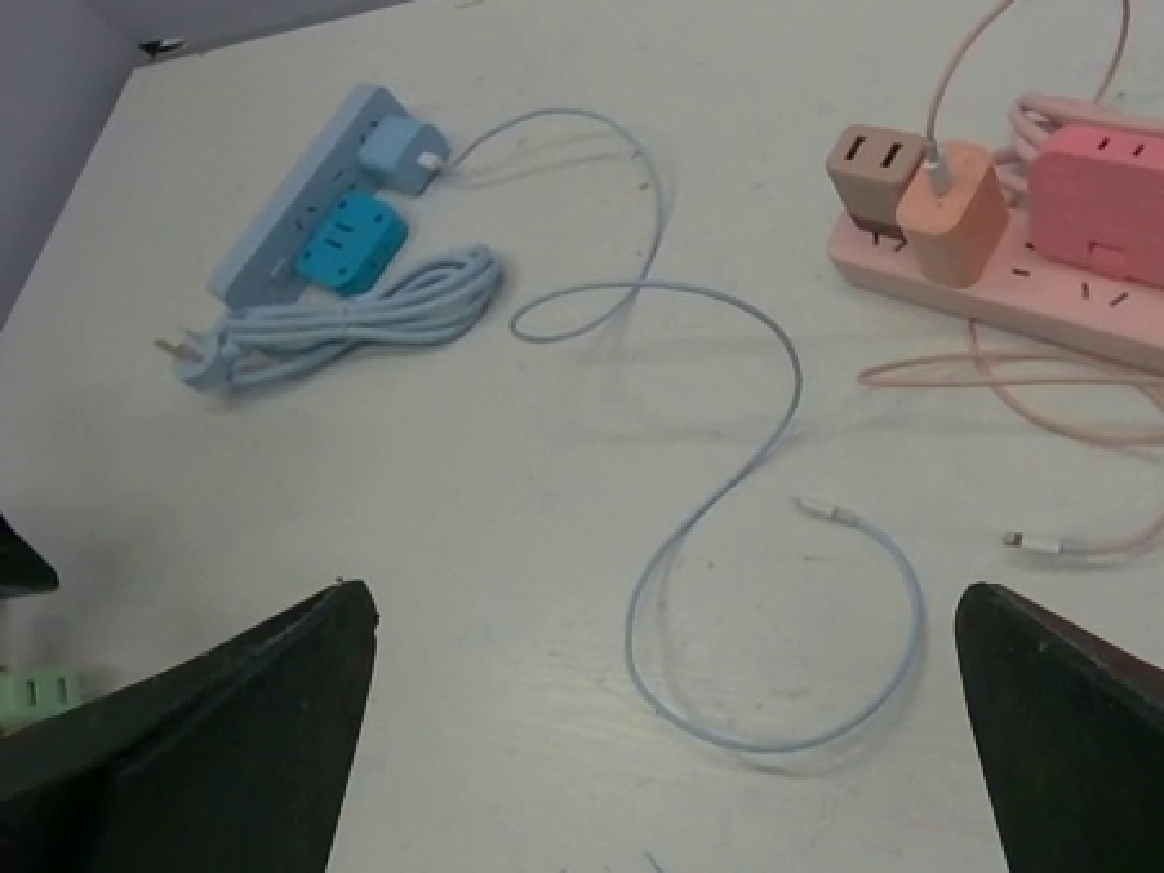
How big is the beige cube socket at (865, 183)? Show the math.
Actual span ≈ 4.0 cm
Endpoints: (854, 217), (885, 130)
Apparent span = √((885 - 854)² + (217 - 130)²) = 92 px
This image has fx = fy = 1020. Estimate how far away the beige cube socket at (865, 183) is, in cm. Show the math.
Distance = focal length × actual span / apparent span = 1020 × 4.0 / 92 = 44.3 cm
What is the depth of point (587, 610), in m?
0.472
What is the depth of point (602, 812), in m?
0.428
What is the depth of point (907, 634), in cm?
40.7
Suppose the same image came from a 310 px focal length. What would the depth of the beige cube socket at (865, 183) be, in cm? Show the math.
Distance = focal length × actual span / apparent span = 310 × 4.0 / 92 = 13.5 cm
